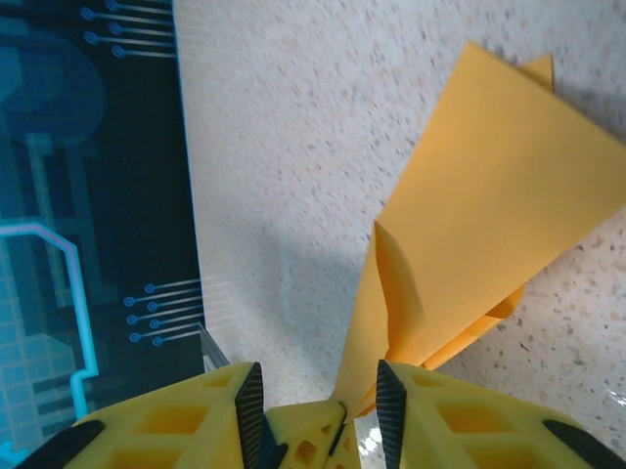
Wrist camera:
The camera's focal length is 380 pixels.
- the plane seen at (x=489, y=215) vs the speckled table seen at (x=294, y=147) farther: The speckled table
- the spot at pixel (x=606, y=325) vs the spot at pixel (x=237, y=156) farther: The spot at pixel (x=237, y=156)
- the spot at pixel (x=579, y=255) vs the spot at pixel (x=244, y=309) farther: The spot at pixel (x=244, y=309)
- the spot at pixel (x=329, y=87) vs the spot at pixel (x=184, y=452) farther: The spot at pixel (x=329, y=87)
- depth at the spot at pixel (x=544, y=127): 5 in
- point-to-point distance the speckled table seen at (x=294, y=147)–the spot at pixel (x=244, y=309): 10 in
